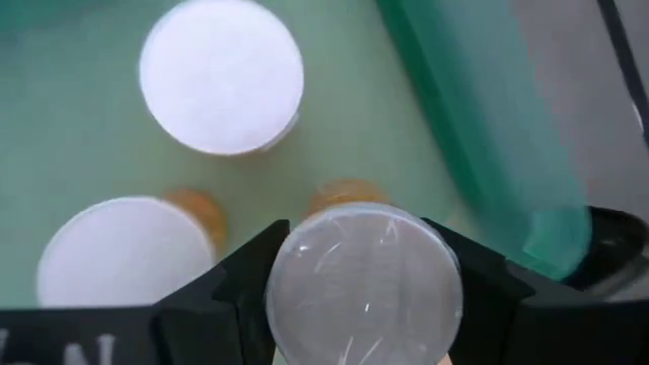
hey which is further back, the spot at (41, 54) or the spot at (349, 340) spot at (41, 54)
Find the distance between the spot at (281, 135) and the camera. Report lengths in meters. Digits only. 0.097
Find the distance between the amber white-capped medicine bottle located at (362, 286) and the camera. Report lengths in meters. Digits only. 0.072
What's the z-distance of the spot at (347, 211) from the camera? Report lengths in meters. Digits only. 0.072
